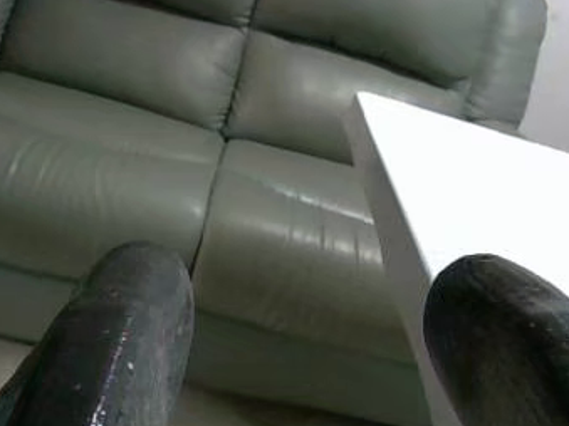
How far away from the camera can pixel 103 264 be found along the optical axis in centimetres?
9.1

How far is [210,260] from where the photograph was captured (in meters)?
1.02

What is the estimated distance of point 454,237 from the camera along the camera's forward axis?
0.49 m

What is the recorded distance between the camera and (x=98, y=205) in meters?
1.00

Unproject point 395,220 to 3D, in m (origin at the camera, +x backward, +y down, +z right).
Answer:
(-0.522, 0.006, 0.084)

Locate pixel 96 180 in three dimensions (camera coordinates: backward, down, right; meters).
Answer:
(-1.018, -0.049, -0.281)

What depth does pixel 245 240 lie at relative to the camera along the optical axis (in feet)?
3.37

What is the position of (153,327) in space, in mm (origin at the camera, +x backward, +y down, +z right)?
(-75, 13, -14)

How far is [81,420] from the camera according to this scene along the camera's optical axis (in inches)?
2.35

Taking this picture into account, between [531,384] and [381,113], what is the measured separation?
0.69 metres

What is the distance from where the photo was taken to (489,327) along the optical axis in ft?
0.28

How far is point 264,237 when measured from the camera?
3.399 feet

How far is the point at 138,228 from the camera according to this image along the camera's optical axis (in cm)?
101.0
